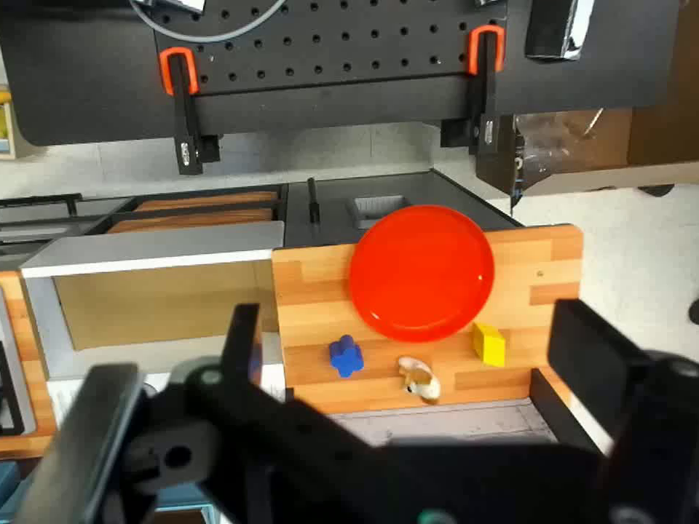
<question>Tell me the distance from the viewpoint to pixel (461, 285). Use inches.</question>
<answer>The depth is 27.6 in.</answer>
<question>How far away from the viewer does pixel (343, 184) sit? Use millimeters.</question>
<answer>1157 mm from the camera.</answer>
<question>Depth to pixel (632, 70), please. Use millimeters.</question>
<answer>512 mm or so.</answer>
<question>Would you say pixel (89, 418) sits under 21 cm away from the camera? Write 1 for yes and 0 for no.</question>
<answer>1</answer>
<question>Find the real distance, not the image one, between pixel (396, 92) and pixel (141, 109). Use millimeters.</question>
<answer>Looks like 243 mm.</answer>
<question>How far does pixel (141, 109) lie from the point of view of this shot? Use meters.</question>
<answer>That's 0.501 m.</answer>
